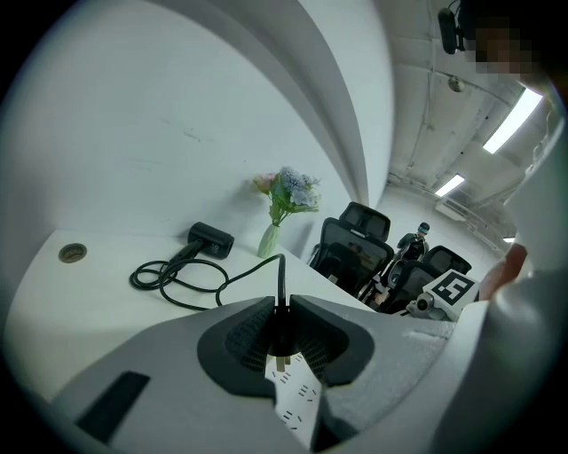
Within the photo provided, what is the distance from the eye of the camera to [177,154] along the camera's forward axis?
265mm

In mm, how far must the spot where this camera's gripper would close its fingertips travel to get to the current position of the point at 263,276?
296

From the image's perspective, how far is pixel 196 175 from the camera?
0.325 m

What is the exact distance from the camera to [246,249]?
1.613ft

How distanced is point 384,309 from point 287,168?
46.28 inches

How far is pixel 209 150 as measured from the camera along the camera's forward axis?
1.048 feet

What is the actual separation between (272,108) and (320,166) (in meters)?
0.475

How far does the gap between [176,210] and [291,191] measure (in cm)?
33.4

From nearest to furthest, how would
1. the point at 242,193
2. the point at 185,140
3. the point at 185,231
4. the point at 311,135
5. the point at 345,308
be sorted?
the point at 345,308
the point at 185,140
the point at 185,231
the point at 242,193
the point at 311,135

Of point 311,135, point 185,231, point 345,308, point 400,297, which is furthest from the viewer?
point 400,297

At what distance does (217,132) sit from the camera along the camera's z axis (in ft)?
1.027

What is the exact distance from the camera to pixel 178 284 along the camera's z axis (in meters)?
0.217

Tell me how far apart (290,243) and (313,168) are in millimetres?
495

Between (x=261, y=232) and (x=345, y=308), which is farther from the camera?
(x=261, y=232)

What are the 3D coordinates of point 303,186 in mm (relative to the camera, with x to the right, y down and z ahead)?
(56, -113, 362)

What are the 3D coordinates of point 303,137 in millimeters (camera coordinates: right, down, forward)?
(95, -425, 565)

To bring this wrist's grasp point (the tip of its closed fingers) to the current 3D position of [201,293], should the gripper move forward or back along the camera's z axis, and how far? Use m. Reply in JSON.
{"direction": "forward", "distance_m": 0.119}

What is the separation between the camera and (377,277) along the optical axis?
1.058m

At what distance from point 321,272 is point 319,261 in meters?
0.102

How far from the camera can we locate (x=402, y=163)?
2727 millimetres

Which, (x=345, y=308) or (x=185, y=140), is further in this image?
(x=185, y=140)

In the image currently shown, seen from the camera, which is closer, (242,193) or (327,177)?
(242,193)

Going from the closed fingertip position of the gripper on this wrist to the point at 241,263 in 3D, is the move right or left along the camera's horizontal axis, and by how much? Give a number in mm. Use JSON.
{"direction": "left", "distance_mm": 137}

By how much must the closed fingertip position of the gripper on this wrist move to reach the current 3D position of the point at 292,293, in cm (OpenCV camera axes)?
(1.6, 13.5, 25.0)

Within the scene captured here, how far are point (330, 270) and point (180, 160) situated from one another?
1.061 metres

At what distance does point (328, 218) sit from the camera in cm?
97.3

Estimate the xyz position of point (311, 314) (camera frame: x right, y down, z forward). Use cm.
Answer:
(1.8, 5.7, 7.8)
